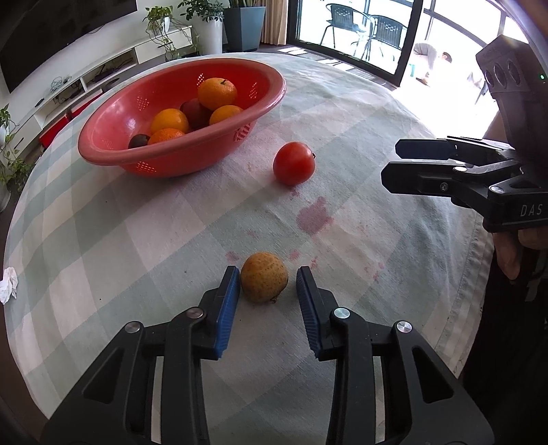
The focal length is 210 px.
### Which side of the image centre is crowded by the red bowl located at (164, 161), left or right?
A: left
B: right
A

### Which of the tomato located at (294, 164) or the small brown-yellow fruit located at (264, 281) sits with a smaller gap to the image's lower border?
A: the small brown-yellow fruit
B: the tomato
A

